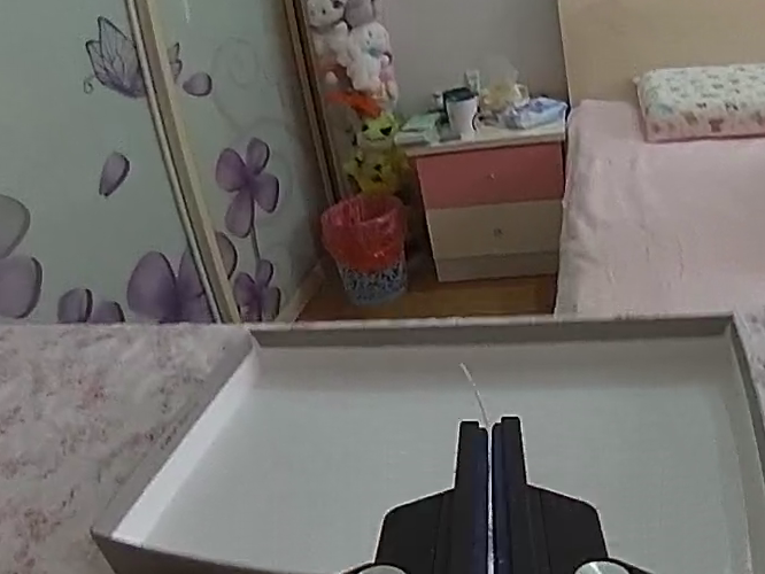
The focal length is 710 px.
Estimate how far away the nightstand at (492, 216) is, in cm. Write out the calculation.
Actual size ~ 45.6 cm
Opposite edges: (485, 130), (497, 276)
Apparent size = sqrt((497 - 485)**2 + (276 - 130)**2) = 146 px
Depth = focal length * actual size / apparent size = 710 * 45.6 / 146 = 221.8 cm
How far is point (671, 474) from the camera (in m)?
0.343
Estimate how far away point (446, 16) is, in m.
2.245
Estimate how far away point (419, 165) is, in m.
2.099
